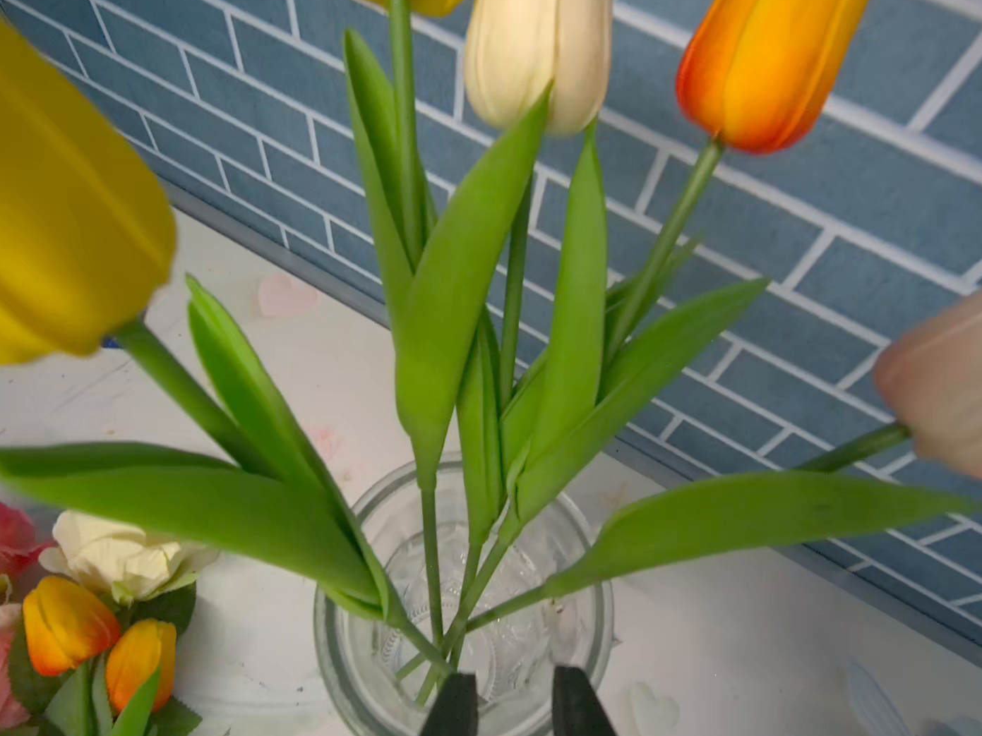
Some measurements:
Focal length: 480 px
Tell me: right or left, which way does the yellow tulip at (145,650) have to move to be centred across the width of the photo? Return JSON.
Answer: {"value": "right"}
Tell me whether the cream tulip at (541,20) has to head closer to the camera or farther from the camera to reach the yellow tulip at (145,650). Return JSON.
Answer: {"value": "farther"}
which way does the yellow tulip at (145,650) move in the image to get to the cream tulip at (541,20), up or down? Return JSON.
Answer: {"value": "up"}
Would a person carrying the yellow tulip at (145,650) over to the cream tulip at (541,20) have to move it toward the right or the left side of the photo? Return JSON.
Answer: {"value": "right"}
